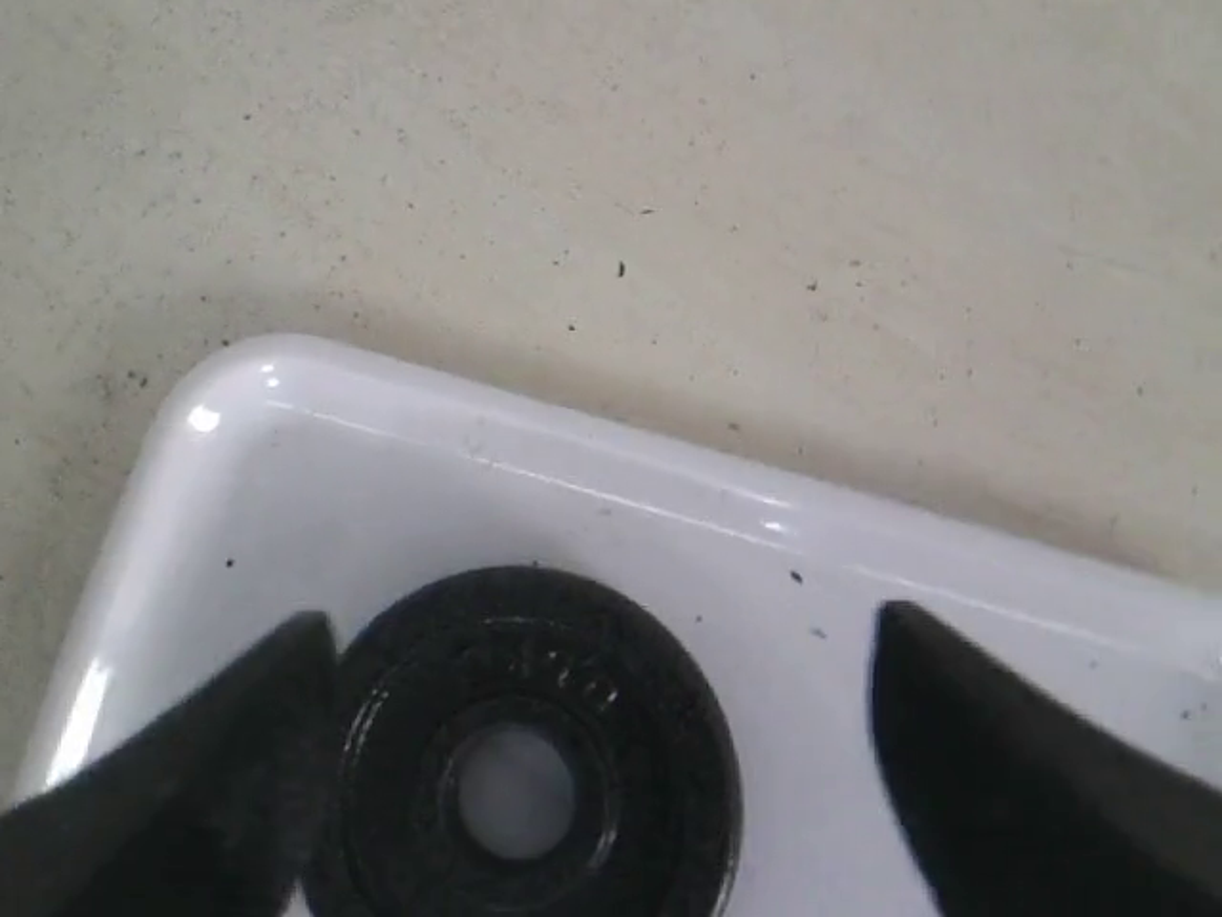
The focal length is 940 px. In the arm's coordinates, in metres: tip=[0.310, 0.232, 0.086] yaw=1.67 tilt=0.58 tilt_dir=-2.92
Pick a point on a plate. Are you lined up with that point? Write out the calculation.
Plate: pixel (526, 765)
Spot straight below the gripper: (636, 661)
Offset right in the picture ≈ -0.024 m
Offset up in the picture ≈ -0.022 m
Picture right, in the arm's axes = (cos(yaw), sin(yaw)) = (cos(1.67), sin(1.67)) = (-0.099, 0.995)
Picture up, in the arm's axes = (-sin(yaw), cos(yaw)) = (-0.995, -0.099)
Move = offset right × picture right + offset up × picture up = -0.024 × (-0.099, 0.995) + (-0.022) × (-0.995, -0.099) = (0.024, -0.022) m
Goal = tip + move = (0.310, 0.232) + (0.024, -0.022) = (0.334, 0.210) m
Length of the move = √(0.024² + (-0.022)²) = 0.033 m
Lined up (within 0.02 m)? 0.033 ≥ 0.02, so no
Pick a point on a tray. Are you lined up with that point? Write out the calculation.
Tray: pixel (476, 497)
Spot straight below the gripper: (636, 661)
Offset right in the picture ≈ -0.038 m
Offset up in the picture ≈ 0.036 m
Picture right, in the arm's axes = (cos(yaw), sin(yaw)) = (cos(1.67), sin(1.67)) = (-0.099, 0.995)
Picture up, in the arm's axes = (-sin(yaw), cos(yaw)) = (-0.995, -0.099)
Move = offset right × picture right + offset up × picture up = -0.038 × (-0.099, 0.995) + 0.036 × (-0.995, -0.099) = (-0.032, -0.041) m
Goal = tip + move = (0.310, 0.232) + (-0.032, -0.041) = (0.278, 0.191) m
Length of the move = √((-0.032)² + (-0.041)²) = 0.052 m
Lined up (within 0.02 m)? 0.052 ≥ 0.02, so no
